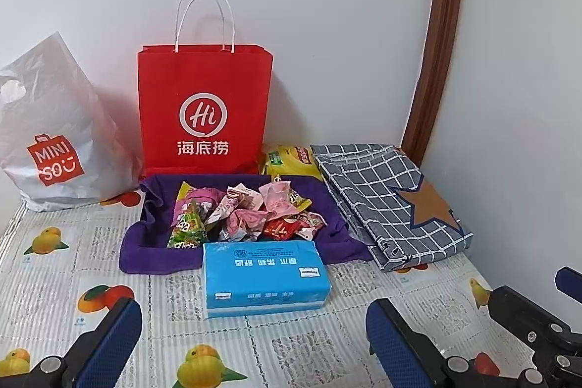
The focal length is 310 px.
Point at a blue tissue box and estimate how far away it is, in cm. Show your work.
Pixel: (271, 277)
Edges: (204, 280), (327, 275)
Span in the image = sqrt((327 - 204)^2 + (280 - 275)^2) = 123 px
True span: about 15.3 cm
Distance from the camera = focal length * true span / span in the image = 310 * 15.3 / 123 = 38.6 cm
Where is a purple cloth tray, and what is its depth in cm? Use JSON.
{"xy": [144, 252], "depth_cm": 40.4}
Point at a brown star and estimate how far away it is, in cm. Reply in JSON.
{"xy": [428, 205], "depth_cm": 57.9}
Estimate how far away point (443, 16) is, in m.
0.53
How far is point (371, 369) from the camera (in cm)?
32.3
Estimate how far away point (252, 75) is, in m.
0.48
